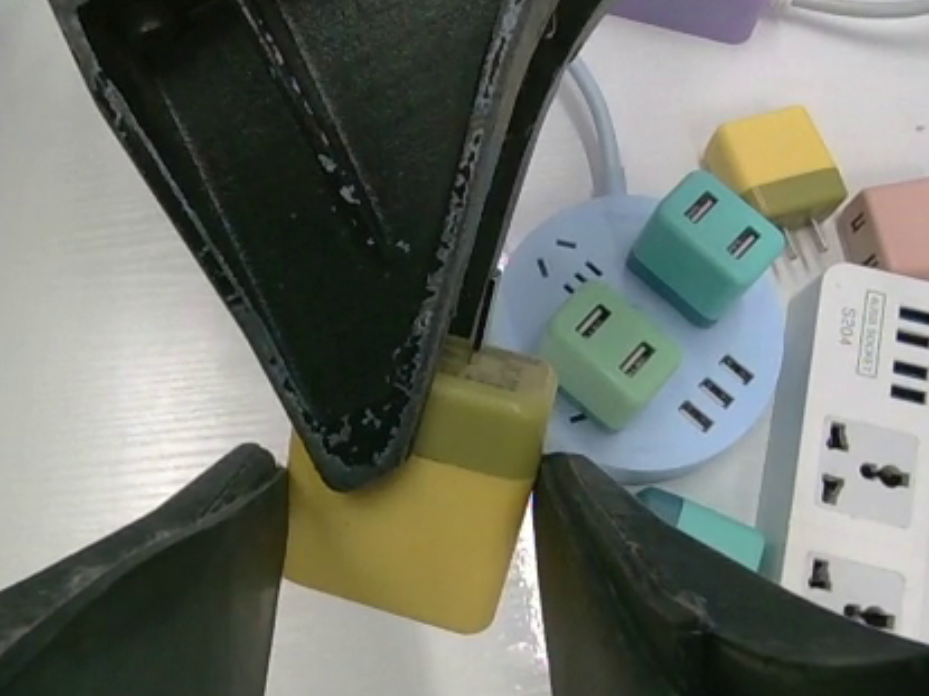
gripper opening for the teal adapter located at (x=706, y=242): 39 millimeters
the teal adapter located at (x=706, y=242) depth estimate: 282 millimeters
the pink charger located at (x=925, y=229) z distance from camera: 335 millimeters
